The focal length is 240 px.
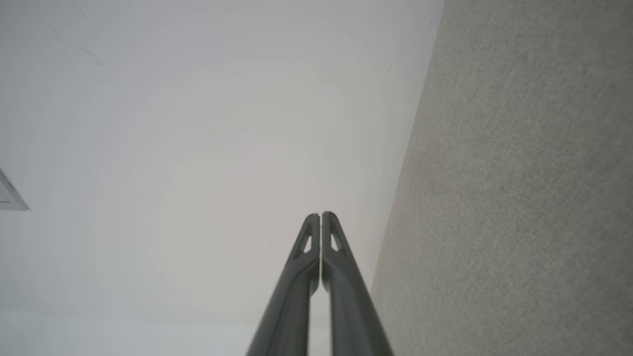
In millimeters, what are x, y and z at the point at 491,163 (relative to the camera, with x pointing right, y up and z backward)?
(140, 10, -194)

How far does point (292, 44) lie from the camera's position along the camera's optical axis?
500 millimetres

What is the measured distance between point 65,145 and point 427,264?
0.912 metres

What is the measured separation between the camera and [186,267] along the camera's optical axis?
858mm

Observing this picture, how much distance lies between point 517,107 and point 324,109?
1.383 ft

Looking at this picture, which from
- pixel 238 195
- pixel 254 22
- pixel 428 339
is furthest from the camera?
pixel 238 195

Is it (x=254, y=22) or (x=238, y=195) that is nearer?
(x=254, y=22)

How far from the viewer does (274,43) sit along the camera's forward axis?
1.647ft

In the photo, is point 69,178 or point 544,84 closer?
point 544,84

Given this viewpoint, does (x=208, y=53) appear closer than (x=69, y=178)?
Yes

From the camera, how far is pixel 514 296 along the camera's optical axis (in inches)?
6.65

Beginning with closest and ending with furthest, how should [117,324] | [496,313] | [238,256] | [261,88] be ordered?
[496,313] < [261,88] < [238,256] < [117,324]

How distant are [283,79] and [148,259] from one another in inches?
30.73

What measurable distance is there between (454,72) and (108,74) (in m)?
0.699

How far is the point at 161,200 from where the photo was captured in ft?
2.363

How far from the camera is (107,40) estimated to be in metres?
0.515

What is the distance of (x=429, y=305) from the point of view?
0.285 m

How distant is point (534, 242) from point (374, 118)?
0.444 m

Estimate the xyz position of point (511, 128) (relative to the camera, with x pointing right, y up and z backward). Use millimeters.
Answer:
(141, 35, -175)

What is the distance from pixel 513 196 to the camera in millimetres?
172

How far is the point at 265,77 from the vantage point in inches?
21.04

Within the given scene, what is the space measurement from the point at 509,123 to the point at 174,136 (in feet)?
2.181

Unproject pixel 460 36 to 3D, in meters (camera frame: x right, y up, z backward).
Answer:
(0.151, 0.146, -0.252)
